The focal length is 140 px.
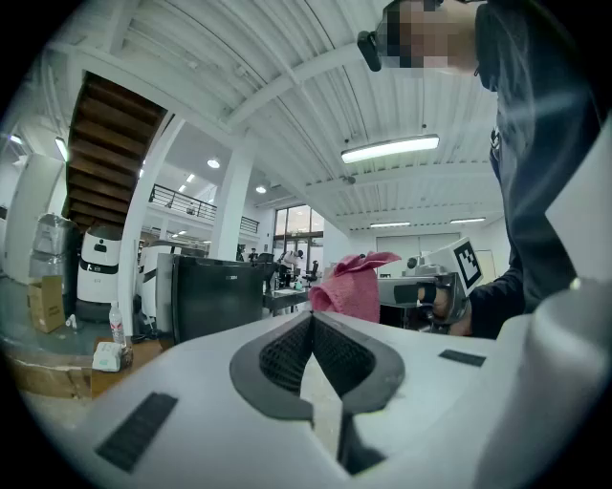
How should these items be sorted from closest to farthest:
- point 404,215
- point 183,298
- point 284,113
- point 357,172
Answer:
point 183,298 → point 284,113 → point 357,172 → point 404,215

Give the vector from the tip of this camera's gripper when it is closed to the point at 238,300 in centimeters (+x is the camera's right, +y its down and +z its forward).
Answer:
(-32.0, 20.9, 46.6)

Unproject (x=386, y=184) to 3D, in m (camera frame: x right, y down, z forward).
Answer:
(1.584, -1.158, 2.636)

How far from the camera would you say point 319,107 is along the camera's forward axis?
1265 mm

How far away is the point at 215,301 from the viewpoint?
48.1 cm

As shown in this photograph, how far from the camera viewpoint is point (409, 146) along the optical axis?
4.149ft

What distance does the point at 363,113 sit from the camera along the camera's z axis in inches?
49.89

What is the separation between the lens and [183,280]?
1.252ft

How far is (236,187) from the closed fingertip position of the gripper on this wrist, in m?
1.744

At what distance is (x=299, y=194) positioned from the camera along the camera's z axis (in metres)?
2.875

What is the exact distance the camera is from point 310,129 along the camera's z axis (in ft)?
5.218

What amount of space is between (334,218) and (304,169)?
221.6cm

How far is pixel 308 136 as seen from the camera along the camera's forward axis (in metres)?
1.703

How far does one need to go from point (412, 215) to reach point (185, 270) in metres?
4.747

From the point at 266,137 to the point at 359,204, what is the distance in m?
2.813

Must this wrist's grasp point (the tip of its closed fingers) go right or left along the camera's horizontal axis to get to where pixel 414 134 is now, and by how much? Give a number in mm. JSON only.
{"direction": "right", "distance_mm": 1361}

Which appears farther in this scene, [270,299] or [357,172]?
[357,172]

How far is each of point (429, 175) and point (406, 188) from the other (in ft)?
2.682

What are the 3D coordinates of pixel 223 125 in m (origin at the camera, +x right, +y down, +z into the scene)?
(-0.988, -1.335, 1.246)

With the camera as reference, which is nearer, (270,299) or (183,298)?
(183,298)

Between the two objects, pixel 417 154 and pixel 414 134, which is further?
pixel 417 154

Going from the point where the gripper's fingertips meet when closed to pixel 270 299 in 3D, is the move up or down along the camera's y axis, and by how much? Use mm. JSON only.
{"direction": "down", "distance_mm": 621}

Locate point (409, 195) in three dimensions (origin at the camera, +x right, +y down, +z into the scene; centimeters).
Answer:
(233.9, -107.4, 288.3)

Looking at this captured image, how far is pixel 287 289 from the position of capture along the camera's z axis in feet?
7.118

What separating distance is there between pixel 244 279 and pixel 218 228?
106.2 centimetres

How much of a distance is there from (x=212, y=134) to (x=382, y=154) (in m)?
2.066

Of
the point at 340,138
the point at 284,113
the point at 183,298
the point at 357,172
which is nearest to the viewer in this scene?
the point at 183,298
